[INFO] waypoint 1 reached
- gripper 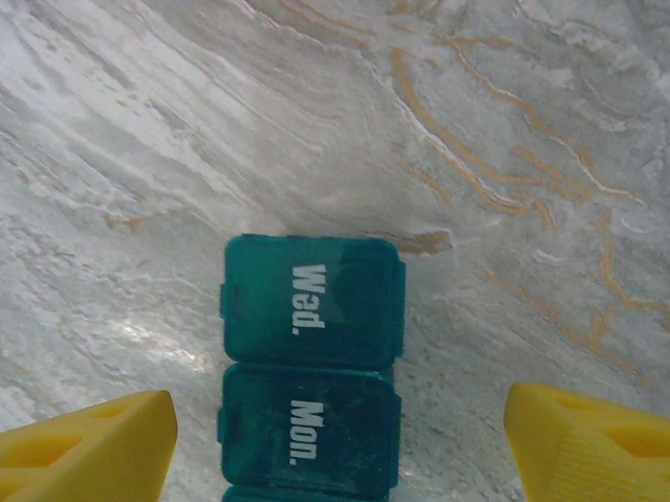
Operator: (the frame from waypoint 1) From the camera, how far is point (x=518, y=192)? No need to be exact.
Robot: Approximately 0.10 m.
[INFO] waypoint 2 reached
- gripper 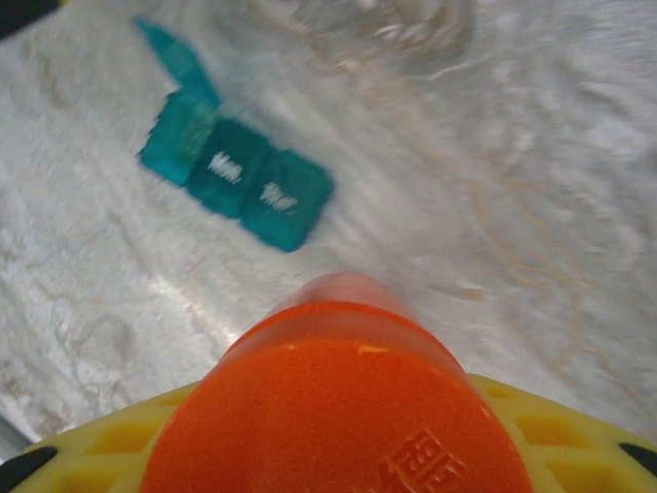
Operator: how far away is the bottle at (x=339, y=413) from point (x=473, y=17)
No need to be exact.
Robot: I'd say 0.19 m.
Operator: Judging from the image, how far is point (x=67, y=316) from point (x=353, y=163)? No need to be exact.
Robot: About 0.18 m apart.
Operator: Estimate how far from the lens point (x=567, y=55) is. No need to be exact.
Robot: Depth: 0.17 m.
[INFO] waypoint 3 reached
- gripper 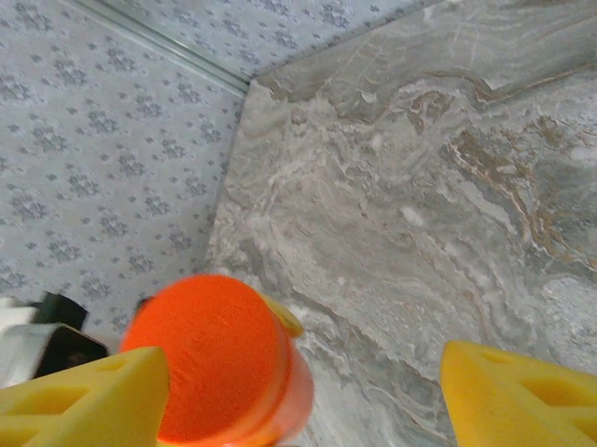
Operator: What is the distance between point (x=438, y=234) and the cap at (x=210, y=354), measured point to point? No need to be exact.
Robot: Roughly 0.29 m.
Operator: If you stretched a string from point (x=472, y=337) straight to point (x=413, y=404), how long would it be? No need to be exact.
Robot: Approximately 0.08 m.
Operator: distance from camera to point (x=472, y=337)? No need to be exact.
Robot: Its depth is about 0.30 m.
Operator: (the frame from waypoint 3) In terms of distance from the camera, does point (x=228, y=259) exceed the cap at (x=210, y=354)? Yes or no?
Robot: Yes
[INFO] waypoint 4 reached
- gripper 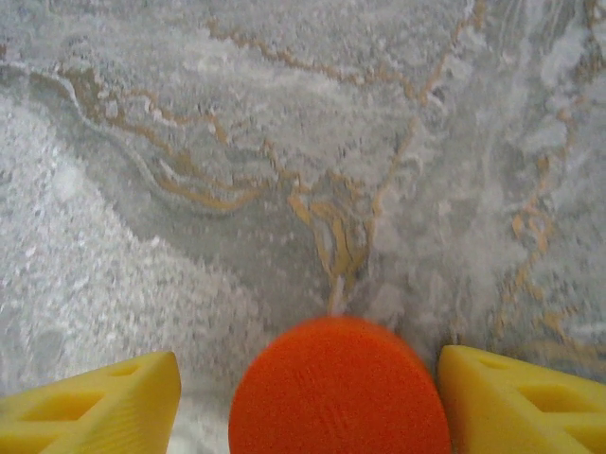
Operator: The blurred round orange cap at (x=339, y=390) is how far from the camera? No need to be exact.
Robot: 0.08 m.
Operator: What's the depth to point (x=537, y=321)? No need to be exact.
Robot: Roughly 0.09 m from the viewpoint.
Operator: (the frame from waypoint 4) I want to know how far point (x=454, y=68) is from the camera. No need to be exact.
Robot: Depth: 0.10 m.
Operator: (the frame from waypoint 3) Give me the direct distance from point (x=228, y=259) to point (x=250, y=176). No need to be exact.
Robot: Roughly 0.15 m in a straight line.
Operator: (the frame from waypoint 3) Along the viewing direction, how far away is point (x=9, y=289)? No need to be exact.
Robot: It's roughly 0.57 m from the lens.
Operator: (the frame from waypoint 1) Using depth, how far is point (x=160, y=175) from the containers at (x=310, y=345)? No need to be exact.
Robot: roughly 0.07 m
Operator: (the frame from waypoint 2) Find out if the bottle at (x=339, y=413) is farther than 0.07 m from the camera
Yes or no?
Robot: No
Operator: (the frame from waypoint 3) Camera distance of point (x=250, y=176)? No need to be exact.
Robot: Roughly 0.65 m from the viewpoint.
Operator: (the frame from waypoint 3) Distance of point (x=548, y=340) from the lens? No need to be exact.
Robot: I'd say 0.26 m.
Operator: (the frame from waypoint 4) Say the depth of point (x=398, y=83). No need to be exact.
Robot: Close to 0.11 m.
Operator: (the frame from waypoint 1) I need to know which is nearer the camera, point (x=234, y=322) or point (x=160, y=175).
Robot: point (x=234, y=322)
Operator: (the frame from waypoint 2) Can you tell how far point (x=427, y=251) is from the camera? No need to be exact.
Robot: That's 0.18 m.
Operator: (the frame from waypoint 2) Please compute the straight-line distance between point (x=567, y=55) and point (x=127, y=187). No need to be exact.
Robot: It comes to 0.22 m.
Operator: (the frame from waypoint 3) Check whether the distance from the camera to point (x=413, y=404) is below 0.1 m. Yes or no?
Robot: No
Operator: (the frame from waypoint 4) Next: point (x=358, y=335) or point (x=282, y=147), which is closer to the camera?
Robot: Pretty sure it's point (x=358, y=335).
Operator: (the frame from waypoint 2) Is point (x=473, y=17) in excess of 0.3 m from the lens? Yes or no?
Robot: No
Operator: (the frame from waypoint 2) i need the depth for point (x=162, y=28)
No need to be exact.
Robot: About 0.20 m.
